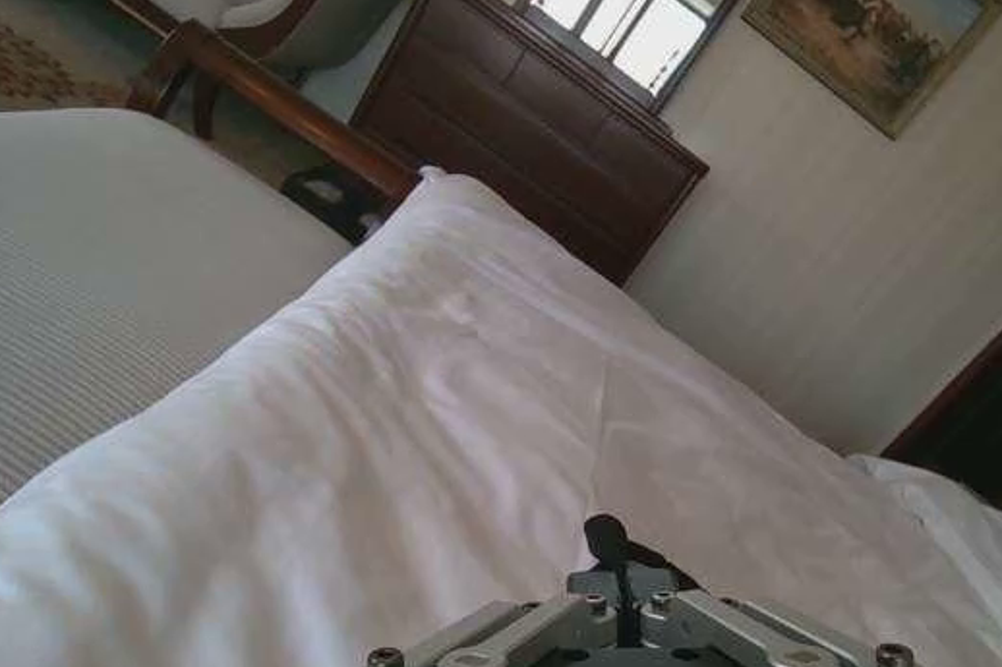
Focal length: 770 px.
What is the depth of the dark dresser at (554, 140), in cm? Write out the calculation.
True size: about 113.2 cm
Endpoints: (393, 46), (674, 211)
Apparent size = sqrt((674 - 393)^2 + (211 - 46)^2) = 326 px
Depth = focal length * true size / apparent size = 770 * 113.2 / 326 = 267.4 cm
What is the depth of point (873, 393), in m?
3.54
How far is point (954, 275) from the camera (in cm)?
330.8
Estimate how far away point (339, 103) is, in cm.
300.3
